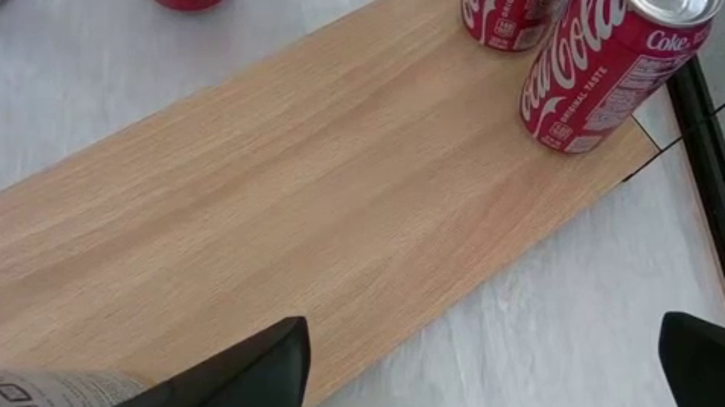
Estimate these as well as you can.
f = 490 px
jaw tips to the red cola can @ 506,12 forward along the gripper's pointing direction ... 22.9 centimeters
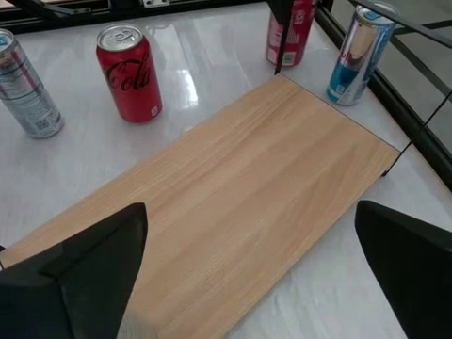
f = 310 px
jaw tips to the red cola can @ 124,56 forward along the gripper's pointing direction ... 28.3 centimeters
